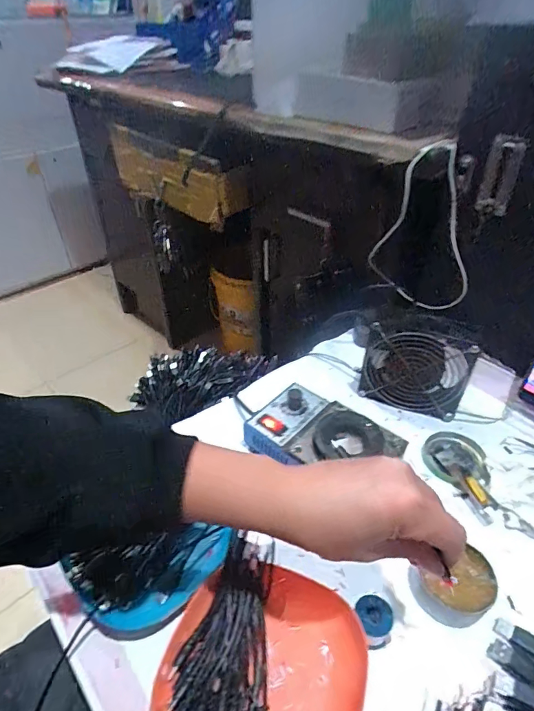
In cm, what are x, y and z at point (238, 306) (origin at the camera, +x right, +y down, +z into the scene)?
(-8.5, -14.6, 127.6)

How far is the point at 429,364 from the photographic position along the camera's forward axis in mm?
499

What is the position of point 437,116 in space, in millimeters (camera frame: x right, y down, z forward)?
(235, -329, 593)

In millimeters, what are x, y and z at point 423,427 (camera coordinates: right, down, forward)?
(187, 86, 515)

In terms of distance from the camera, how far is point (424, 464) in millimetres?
476

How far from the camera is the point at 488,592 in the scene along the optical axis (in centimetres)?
34.7

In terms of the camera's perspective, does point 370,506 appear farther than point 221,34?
No

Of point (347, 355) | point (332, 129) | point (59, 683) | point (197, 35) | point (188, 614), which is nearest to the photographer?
point (188, 614)

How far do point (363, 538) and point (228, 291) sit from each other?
106.6 cm

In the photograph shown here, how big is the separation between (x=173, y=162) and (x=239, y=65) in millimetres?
603

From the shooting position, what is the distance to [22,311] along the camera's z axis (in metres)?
1.537

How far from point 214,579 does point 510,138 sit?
1.776 ft

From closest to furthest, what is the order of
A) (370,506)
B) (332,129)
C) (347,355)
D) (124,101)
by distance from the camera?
1. (370,506)
2. (332,129)
3. (347,355)
4. (124,101)

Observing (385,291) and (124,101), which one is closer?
(385,291)

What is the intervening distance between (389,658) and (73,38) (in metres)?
1.261

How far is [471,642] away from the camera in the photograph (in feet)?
1.121

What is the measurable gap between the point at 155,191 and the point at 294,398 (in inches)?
26.61

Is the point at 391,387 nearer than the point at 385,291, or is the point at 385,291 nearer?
the point at 391,387

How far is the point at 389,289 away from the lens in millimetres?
629

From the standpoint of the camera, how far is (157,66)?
118.4 cm

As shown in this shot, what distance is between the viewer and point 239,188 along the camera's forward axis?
0.800 m

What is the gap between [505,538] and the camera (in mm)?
408

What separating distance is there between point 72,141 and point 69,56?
0.290 meters
